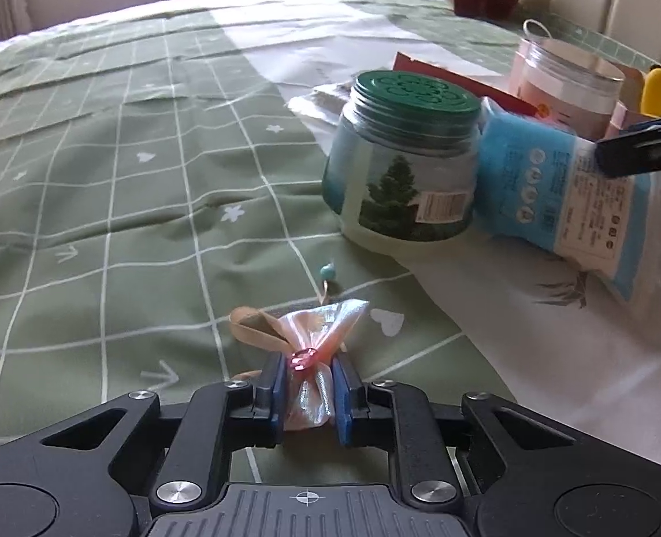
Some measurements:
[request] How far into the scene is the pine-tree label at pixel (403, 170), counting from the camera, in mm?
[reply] 193 mm
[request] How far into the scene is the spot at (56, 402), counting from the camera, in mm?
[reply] 139 mm
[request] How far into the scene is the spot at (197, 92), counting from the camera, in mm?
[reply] 382 mm
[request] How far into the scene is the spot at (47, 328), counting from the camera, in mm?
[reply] 166 mm
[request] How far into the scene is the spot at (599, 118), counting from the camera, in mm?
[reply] 239 mm
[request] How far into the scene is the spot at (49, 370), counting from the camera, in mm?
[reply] 149 mm
